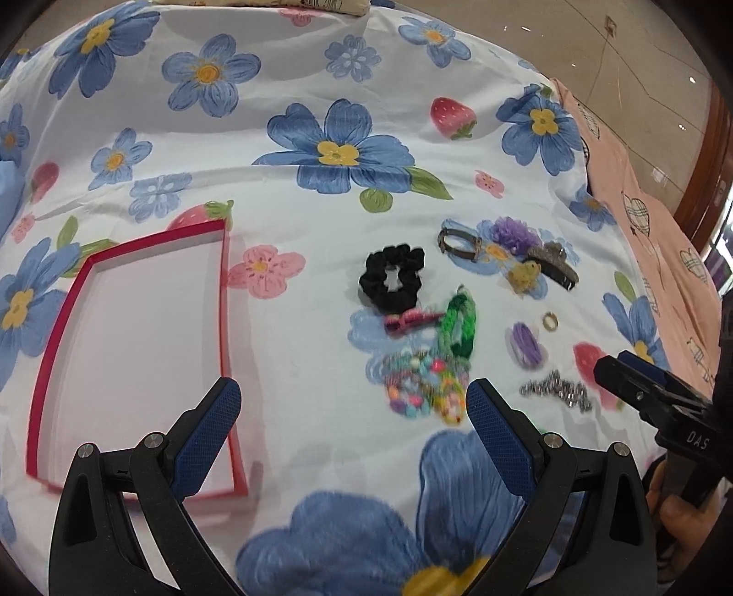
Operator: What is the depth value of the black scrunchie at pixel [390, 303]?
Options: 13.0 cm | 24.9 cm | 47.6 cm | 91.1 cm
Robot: 24.9 cm
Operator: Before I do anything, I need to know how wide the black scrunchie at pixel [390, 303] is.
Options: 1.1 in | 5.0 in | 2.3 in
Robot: 2.3 in
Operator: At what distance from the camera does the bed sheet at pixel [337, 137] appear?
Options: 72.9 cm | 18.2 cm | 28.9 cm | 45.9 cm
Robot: 45.9 cm
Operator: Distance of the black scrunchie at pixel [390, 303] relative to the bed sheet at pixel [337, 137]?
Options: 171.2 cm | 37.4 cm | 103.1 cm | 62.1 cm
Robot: 37.4 cm
